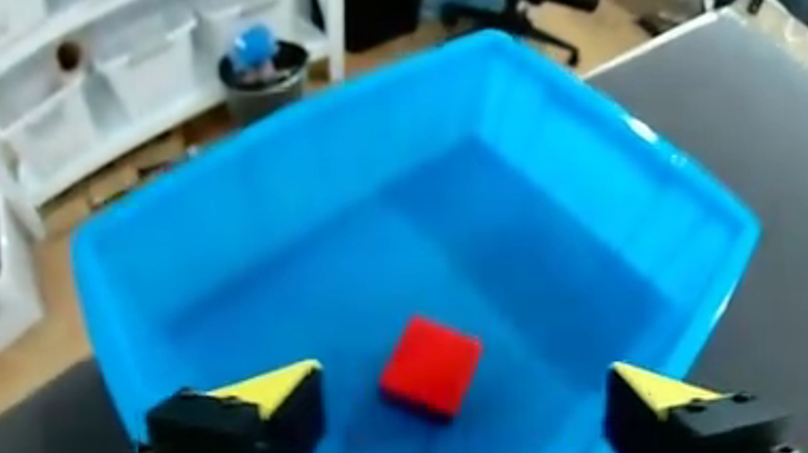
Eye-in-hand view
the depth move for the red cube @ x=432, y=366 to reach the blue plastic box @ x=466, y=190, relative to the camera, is farther
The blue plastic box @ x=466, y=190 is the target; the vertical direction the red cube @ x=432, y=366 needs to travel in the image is up.
